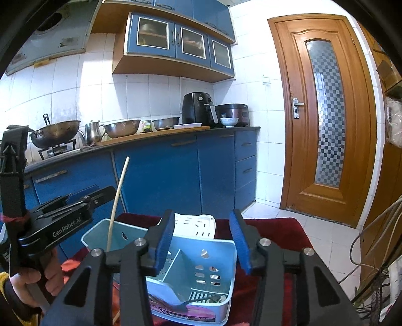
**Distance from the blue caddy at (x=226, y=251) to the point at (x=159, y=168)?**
63 cm.

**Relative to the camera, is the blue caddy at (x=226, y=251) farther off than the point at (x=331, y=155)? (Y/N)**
N.

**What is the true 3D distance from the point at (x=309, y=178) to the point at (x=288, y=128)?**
48 cm.

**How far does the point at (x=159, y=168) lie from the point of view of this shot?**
72 cm.

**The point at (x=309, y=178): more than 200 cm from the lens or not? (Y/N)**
N.

